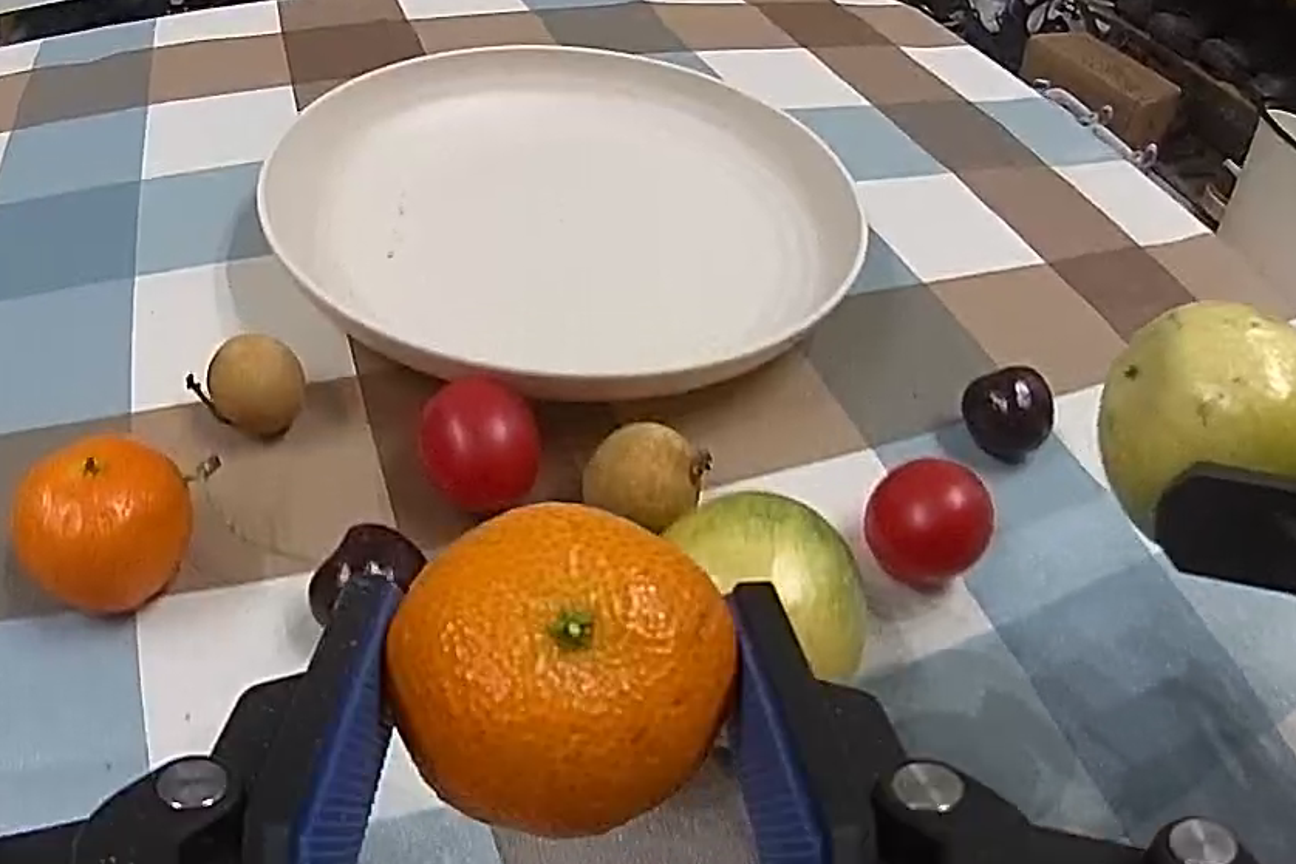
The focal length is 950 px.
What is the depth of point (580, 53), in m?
0.43
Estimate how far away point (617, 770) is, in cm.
9.6
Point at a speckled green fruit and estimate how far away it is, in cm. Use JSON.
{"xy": [1216, 382], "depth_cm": 12.7}
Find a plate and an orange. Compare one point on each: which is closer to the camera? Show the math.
Plate: pixel (554, 221), depth ≈ 36.8 cm
Orange: pixel (563, 654), depth ≈ 9.9 cm
Compare the depths: 9.9 < 36.8
Closer: orange
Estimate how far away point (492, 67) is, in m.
0.43
